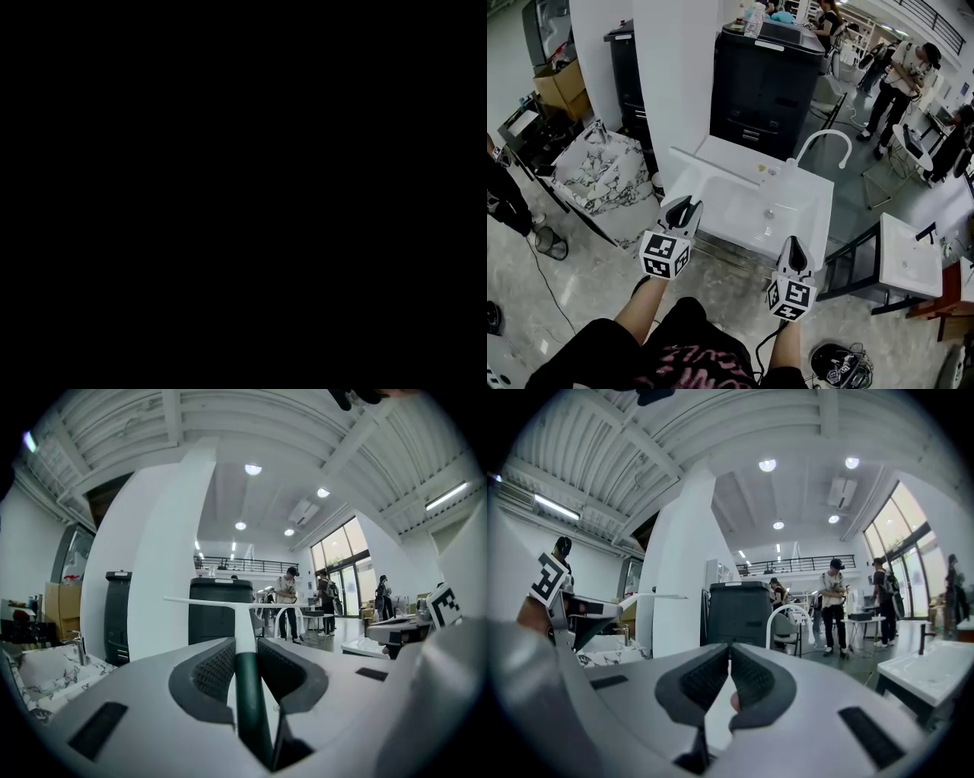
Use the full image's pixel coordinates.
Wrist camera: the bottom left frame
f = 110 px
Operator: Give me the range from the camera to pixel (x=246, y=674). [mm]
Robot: 81 mm from the camera.
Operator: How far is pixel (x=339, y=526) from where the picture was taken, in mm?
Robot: 4228 mm, roughly.
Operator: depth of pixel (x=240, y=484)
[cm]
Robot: It's roughly 356.8 cm from the lens.
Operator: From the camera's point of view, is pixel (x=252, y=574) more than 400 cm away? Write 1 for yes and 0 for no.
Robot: 1
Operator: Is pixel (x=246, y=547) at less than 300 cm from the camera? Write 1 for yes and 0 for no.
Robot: 0
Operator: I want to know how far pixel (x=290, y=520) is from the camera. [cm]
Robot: 510.9 cm from the camera.
